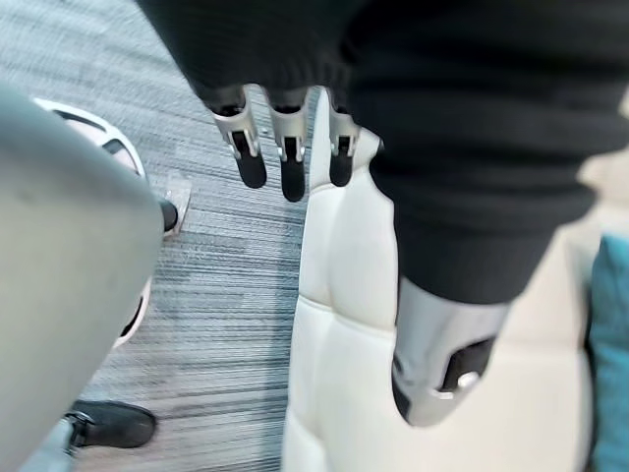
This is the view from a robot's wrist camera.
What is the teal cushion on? The cream padded seat
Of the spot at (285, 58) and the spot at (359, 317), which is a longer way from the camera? the spot at (359, 317)
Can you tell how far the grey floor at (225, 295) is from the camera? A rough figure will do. 599 millimeters
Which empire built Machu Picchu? The Inca Empire
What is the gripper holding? The gripper's fingers look empty, so it isn't holding anything.
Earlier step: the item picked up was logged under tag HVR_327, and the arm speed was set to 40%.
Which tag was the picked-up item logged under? The item was logged under tag HVR_327.
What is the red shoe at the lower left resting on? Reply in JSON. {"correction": "the shoe is black, not red", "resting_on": "grey striped floor"}
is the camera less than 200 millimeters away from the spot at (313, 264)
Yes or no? no
